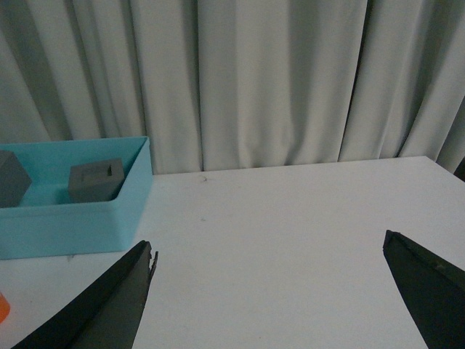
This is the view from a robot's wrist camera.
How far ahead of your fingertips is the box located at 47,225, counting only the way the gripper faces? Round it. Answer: Around 25 cm.
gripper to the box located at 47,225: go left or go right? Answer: Left.
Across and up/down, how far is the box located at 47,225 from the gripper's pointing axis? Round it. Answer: 28 cm left, 20 cm down.
